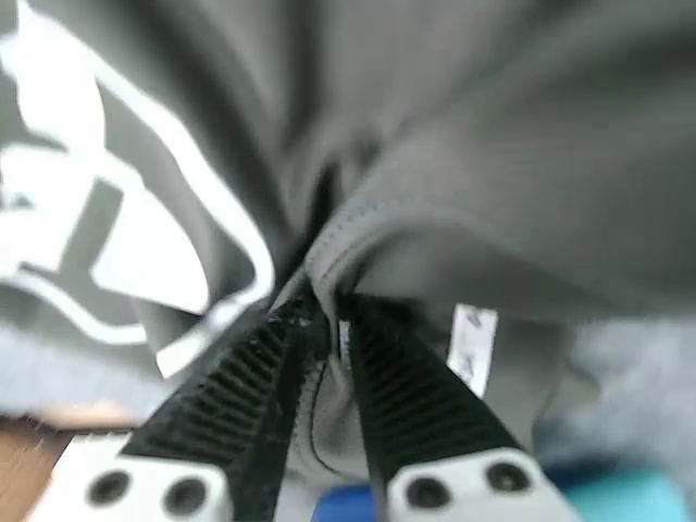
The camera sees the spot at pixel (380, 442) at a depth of 8.6 centimeters.
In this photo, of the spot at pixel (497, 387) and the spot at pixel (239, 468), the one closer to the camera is the spot at pixel (239, 468).
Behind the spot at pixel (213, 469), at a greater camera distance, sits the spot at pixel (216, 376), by 2.2 centimeters.
